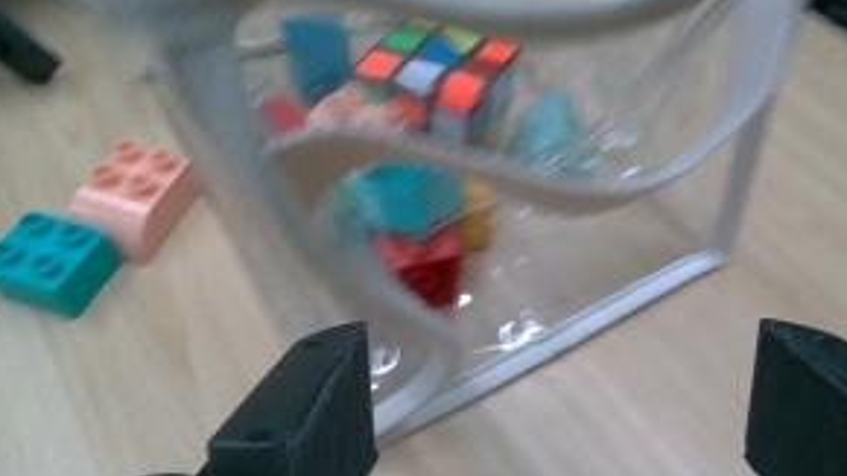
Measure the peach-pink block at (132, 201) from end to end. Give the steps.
Actual size: about 4.2 cm
Edges: (108, 231), (173, 153)
Size in pixels = sqrt((173 - 108)^2 + (231 - 153)^2) = 102 px
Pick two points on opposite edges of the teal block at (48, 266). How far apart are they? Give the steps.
Actual size: about 3.3 cm
Edges: (37, 303), (64, 220)
Size in pixels = sqrt((64 - 37)^2 + (303 - 220)^2) = 87 px
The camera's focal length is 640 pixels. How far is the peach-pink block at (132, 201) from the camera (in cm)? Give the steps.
Depth = focal length * actual size / size in pixels = 640 * 4.2 / 102 = 26.4 cm
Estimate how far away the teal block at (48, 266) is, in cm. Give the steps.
Depth = focal length * actual size / size in pixels = 640 * 3.3 / 87 = 24.3 cm
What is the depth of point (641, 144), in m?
0.350
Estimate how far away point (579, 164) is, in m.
0.321
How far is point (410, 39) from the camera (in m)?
0.277
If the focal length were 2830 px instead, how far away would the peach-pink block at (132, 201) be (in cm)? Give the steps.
Depth = focal length * actual size / size in pixels = 2830 * 4.2 / 102 = 116.5 cm
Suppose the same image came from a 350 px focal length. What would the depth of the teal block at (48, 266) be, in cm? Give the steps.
Depth = focal length * actual size / size in pixels = 350 * 3.3 / 87 = 13.3 cm
